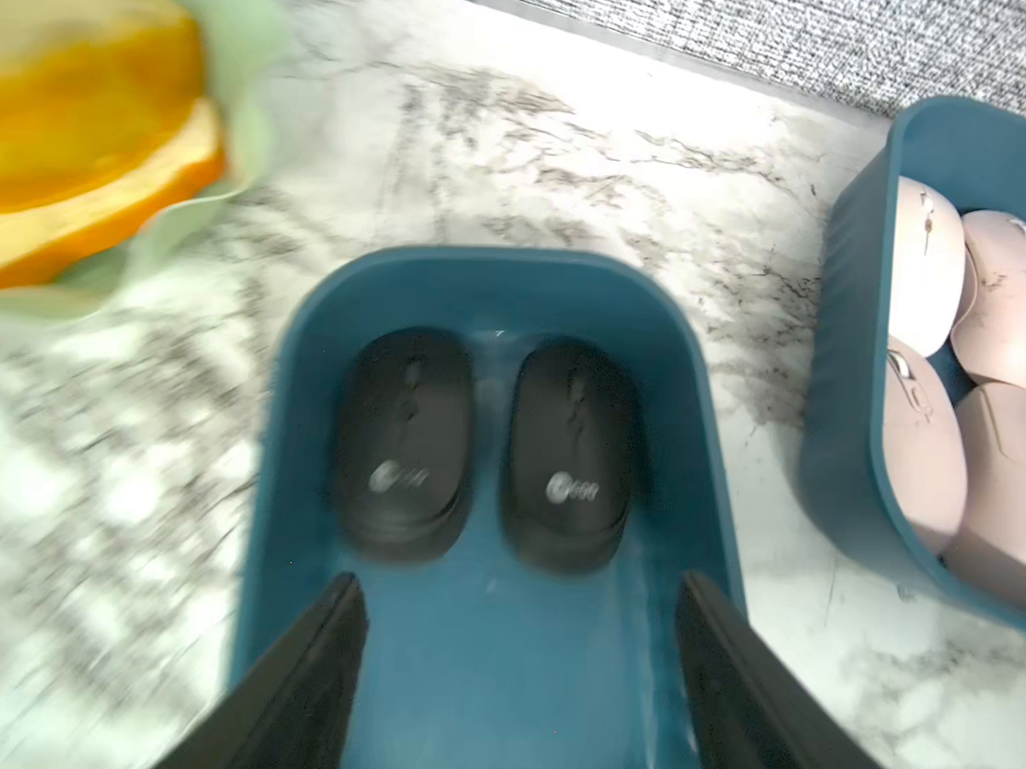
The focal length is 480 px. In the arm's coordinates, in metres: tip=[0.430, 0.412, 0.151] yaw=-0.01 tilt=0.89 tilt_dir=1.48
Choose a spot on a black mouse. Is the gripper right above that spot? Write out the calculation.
Black mouse: at (402, 436)
Going straight down, the gripper lands at: (500, 588)
Gap right in the picture: about -0.044 m
Gap up in the picture: about 0.054 m
Picture right, in the arm's axes = (cos(yaw), sin(yaw)) = (cos(-0.01), sin(-0.01)) = (1.000, -0.010)
Picture up, in the arm's axes = (-sin(yaw), cos(yaw)) = (0.010, 1.000)
Move = gap right * picture right + gap up * picture up = -0.044 * (1.000, -0.010) + 0.054 * (0.010, 1.000) = (-0.043, 0.054) m
New position = tip + move = (0.430, 0.412) + (-0.043, 0.054) = (0.387, 0.466) m
Distance to move = sqrt((-0.043)^2 + 0.054^2) = 0.069 m
Lined up (within 0.02 m)? 0.069 >= 0.02, so no
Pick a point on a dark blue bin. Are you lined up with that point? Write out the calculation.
Dark blue bin: at (520, 669)
Going straight down, the gripper lands at: (500, 588)
Gap right in the picture: about 0.009 m
Gap up in the picture: about -0.029 m
Picture right, in the arm's axes = (cos(yaw), sin(yaw)) = (cos(-0.01), sin(-0.01)) = (1.000, -0.010)
Picture up, in the arm's axes = (-sin(yaw), cos(yaw)) = (0.010, 1.000)
Move = gap right * picture right + gap up * picture up = 0.009 * (1.000, -0.010) + (-0.029) * (0.010, 1.000) = (0.009, -0.029) m
New position = tip + move = (0.430, 0.412) + (0.009, -0.029) = (0.439, 0.383) m
Distance to move = sqrt(0.009^2 + (-0.029)^2) = 0.030 m
Lined up (within 0.02 m)? 0.030 >= 0.02, so no
